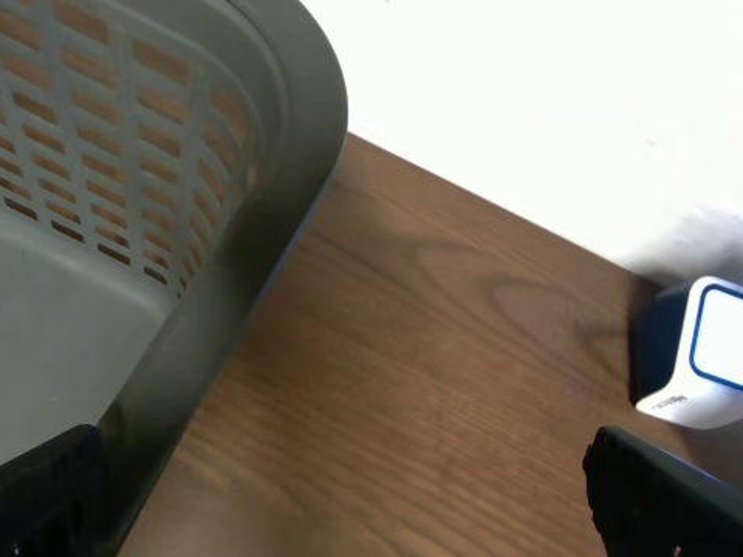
[request] How far do I need to slide sideways to line up with the basket at x=93, y=140?
[reply] 5.0 inches to the left.
[request] Would the hand remain short of the basket at x=93, y=140 following a 20 inches forward move along its axis?
[reply] No.
